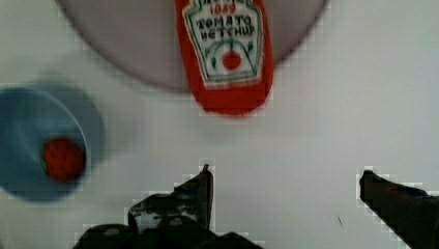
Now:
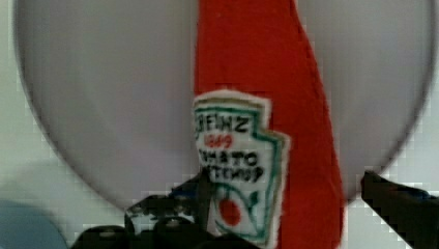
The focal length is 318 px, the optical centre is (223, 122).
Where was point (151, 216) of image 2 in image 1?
on the gripper
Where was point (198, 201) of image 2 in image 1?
on the gripper
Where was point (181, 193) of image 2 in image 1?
on the gripper
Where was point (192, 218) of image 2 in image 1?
on the gripper
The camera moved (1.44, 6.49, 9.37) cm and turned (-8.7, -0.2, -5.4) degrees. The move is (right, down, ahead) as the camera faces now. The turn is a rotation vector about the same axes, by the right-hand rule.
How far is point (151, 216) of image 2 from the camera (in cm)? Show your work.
Match in image 1: it moves with the camera, so can't triangulate
Depth by eye ≈ 10.4 cm
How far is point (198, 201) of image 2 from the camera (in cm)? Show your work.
Match in image 1: it moves with the camera, so can't triangulate
Depth by eye ≈ 11.9 cm
